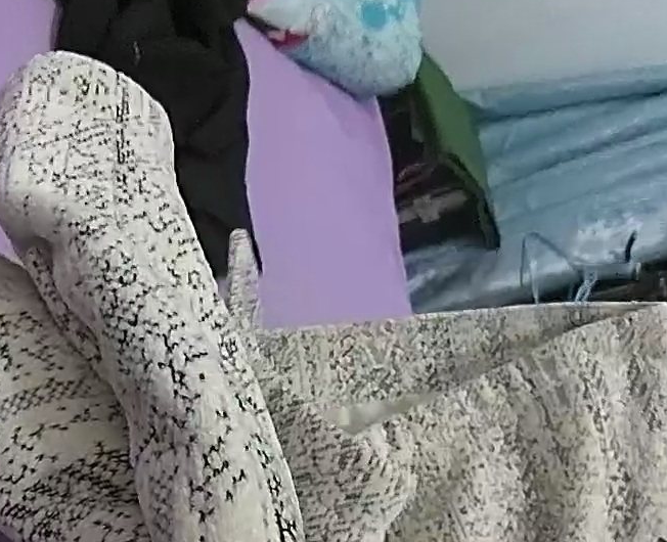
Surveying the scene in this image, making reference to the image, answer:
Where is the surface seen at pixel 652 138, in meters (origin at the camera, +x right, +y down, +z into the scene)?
(0.827, -0.384, 1.485)

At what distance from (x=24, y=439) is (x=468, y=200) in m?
1.383

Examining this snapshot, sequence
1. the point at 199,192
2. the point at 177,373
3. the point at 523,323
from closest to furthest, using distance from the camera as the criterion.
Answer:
1. the point at 177,373
2. the point at 523,323
3. the point at 199,192

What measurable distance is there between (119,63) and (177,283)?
480 mm

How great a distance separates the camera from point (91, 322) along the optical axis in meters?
0.108

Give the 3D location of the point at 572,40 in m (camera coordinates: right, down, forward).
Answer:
(0.658, -0.659, 1.579)

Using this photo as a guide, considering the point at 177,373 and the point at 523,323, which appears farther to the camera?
the point at 523,323

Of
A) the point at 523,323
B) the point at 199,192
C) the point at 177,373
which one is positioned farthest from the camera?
the point at 199,192

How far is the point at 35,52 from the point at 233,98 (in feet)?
0.748

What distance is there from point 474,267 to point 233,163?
984 millimetres

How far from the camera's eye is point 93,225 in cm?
11.3

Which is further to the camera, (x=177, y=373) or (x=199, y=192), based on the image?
(x=199, y=192)

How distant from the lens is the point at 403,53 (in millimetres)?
1167

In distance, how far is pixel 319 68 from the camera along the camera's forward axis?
1.150m

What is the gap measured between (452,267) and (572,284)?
0.979 ft

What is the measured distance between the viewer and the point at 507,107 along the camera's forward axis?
174.0 centimetres

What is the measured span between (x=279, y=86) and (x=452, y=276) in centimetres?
72.5

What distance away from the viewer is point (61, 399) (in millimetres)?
109

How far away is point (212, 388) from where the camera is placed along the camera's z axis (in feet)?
0.338

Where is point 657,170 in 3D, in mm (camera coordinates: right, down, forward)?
(810, -292, 1437)

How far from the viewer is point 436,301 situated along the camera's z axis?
5.071 feet

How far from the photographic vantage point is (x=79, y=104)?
5.08 inches
